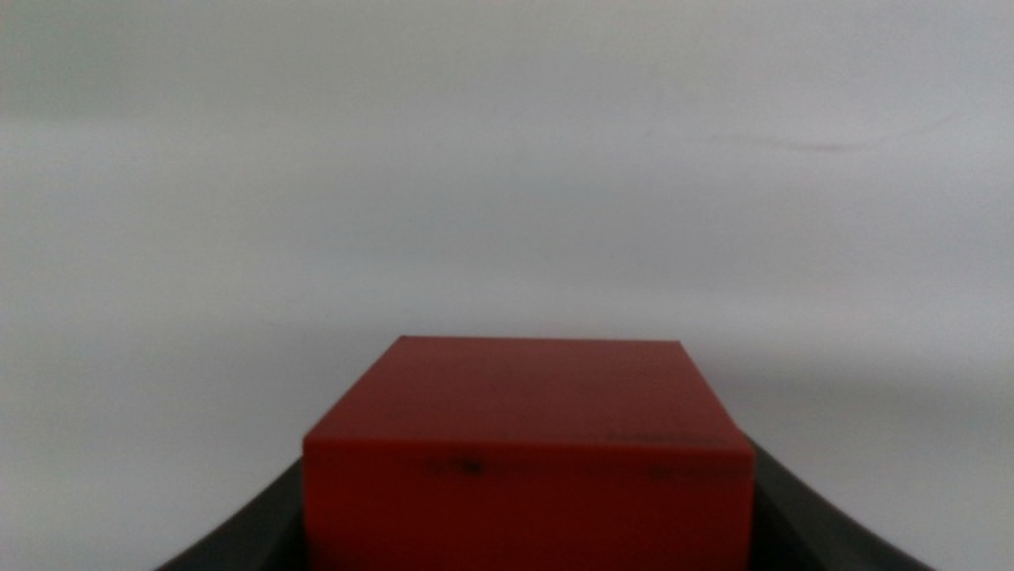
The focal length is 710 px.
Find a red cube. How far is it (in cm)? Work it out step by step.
Position in the image: (531, 436)
Opposite edges: (303, 453), (753, 453)
Size in the image = 753 - 303 = 450 px
Real size ≈ 5.9 cm
Depth = focal length × real size / size in the image = 710 × 5.9 / 450 = 9.3 cm
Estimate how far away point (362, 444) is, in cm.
8.8
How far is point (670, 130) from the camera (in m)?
0.162
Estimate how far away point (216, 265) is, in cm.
16.9
